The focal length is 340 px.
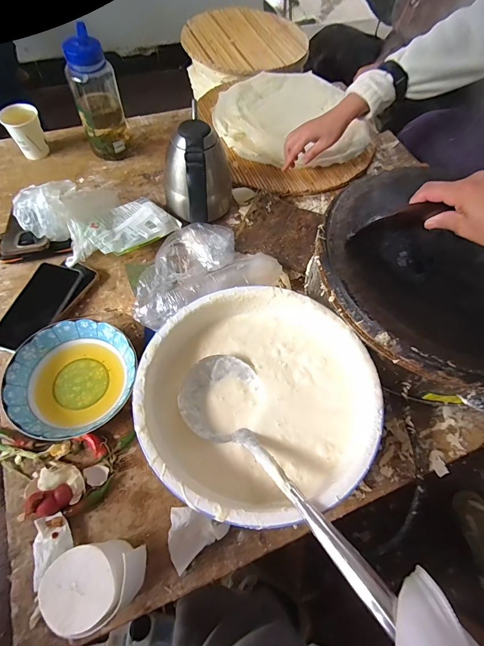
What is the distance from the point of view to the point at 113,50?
167.3cm

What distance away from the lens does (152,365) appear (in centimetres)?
42.5

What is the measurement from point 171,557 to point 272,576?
0.39 metres

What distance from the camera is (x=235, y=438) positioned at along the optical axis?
424 millimetres

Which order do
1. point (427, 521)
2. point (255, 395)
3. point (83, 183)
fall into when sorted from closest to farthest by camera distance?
point (255, 395) < point (83, 183) < point (427, 521)

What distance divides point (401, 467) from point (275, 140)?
0.66 metres

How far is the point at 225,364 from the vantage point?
0.47 m

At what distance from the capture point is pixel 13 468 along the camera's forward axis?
0.44m

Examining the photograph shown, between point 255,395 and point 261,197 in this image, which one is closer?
point 255,395

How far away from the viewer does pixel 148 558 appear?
1.317 feet

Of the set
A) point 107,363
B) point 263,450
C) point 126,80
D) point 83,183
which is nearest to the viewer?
point 263,450

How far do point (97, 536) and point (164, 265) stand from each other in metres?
0.38

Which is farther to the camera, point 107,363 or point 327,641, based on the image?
point 327,641

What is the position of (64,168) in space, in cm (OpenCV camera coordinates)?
(-38.5, -33.3, 73.2)

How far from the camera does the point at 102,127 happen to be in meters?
0.69

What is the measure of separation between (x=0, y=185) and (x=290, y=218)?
0.60 metres

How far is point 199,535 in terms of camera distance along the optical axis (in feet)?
1.34

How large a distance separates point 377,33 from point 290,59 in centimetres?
41.6

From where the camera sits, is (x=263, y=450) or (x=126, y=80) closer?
(x=263, y=450)

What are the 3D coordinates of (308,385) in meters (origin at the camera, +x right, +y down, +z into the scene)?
(0.091, 0.085, 0.463)

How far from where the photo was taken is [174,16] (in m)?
1.65

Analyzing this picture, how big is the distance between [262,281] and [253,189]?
0.864 feet

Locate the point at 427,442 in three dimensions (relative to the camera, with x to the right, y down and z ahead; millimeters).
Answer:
(268, 173, 488)
